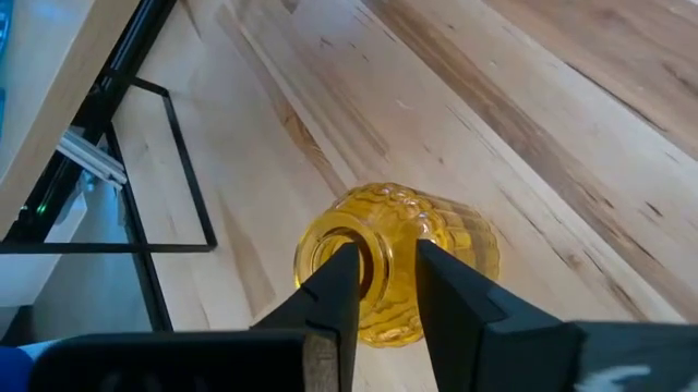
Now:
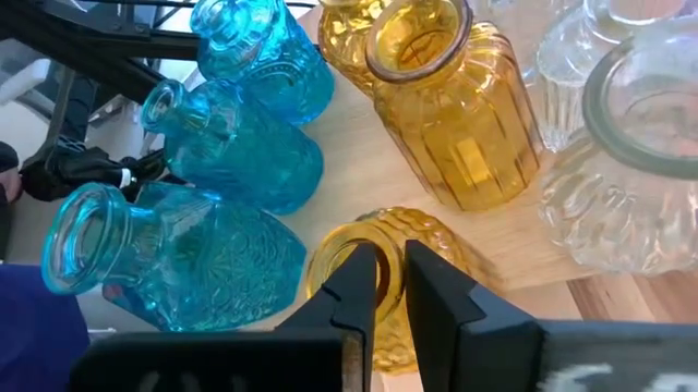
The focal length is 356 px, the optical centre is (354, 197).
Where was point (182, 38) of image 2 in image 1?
out of view
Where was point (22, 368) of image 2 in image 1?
out of view
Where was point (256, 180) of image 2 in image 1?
out of view
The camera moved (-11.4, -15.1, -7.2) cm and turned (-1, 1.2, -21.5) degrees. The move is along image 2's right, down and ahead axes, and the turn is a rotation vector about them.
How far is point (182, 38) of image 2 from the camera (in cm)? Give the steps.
Same point in image 1: out of view, so can't triangulate
Depth by eye ≈ 35.4 cm
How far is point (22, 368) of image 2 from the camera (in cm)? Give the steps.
Same point in image 1: out of view, so can't triangulate
Depth by eye ≈ 66.4 cm
